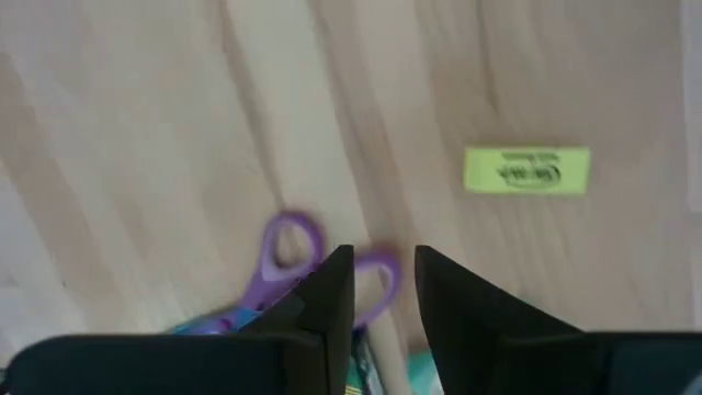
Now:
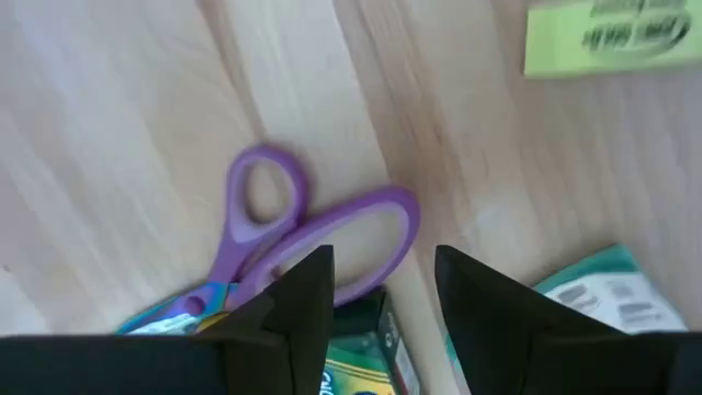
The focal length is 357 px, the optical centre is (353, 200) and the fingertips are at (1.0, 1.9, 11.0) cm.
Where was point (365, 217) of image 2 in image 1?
[359, 272]
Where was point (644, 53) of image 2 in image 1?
[538, 186]
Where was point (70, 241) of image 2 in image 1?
[123, 268]
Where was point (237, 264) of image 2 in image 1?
[262, 297]
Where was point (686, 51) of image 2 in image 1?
[564, 188]
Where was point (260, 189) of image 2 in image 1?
[285, 243]
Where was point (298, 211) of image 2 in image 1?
[312, 262]
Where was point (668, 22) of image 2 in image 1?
[550, 170]
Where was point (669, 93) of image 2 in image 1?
[557, 211]
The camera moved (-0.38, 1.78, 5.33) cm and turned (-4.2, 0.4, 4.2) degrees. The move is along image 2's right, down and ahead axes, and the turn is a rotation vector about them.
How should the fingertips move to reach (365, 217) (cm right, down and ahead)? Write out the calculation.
Same point in image 1: (359, 272)
Lens distortion: small
Corrected for the turn = (359, 272) rotated by (4.2, -0.4, -4.2) degrees = (361, 245)
Shift in y = 245 − 217 = 28 px
Pixels from centre = 245 − 200 = 45 px
Depth = (focal length × move down − pixels from centre × move ahead) ÷ shift = (357 × 1.78 − 45 × 5.33) ÷ 28 = (635.46 − 239.85) ÷ 28 = 395.61 ÷ 28 = 14.1 cm
Right of the camera = (x − centre x) × depth ÷ focal length = (365 − 353) × 14.1 ÷ 357 = 0.5 cm
Down from the camera = (y − centre y) × depth ÷ focal length = (217 − 200) × 14.1 ÷ 357 = 0.7 cm
From the fingertips = (right, down, depth) − fingertips = (0.5, 0.7, 14.1) − (1.0, 1.9, 11.0) = (-0.5, -1.2, 3.1) cm
Between the fingers? no
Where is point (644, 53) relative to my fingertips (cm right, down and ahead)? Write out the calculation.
Same point in image 1: (538, 186)
Lens distortion: small
Corrected for the turn = (538, 186) rotated by (4.2, -0.4, -4.2) degrees = (534, 146)
Shift in x = 534 − 644 = -110 px
Pixels from centre = 534 − 353 = 181 px
Depth = (focal length × move right − pixels from centre × move ahead) ÷ shift = (357 × (-0.38) − 181 × 5.33) ÷ (-110) = (-135.66 − 964.73) ÷ (-110) = -1100.39 ÷ (-110) = 10.0 cm
Right of the camera ≈ 8.3 cm
Down from the camera ≈ -4.2 cm
From the fingertips = (right, down, depth) − fingertips = (8.3, -4.2, 10.0) − (1.0, 1.9, 11.0) = (7.3, -6.1, -1.0) cm
Between the fingers? no
